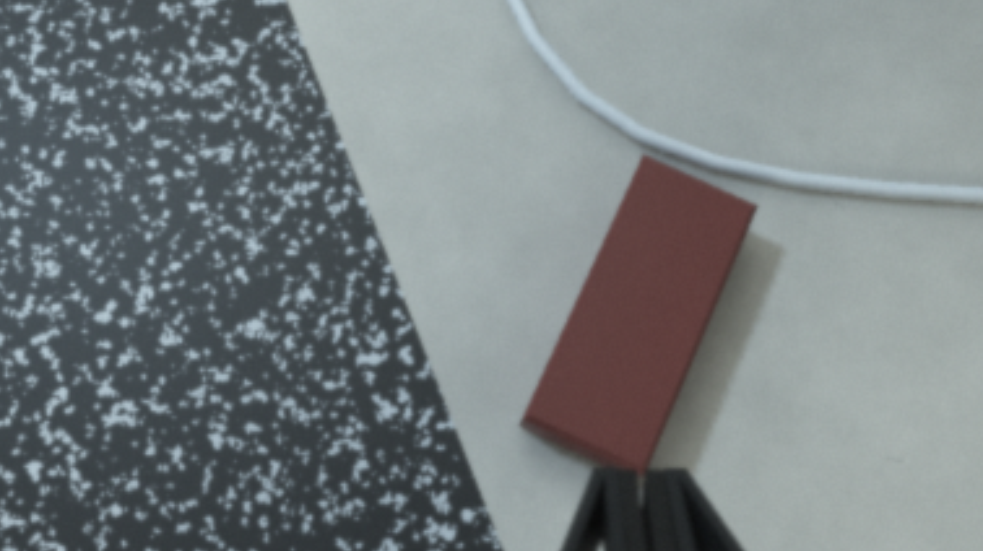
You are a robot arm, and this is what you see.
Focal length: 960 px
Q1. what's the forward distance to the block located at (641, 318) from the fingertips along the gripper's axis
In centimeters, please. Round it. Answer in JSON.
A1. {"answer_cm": 11}

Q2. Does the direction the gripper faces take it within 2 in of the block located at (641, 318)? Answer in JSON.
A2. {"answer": true}

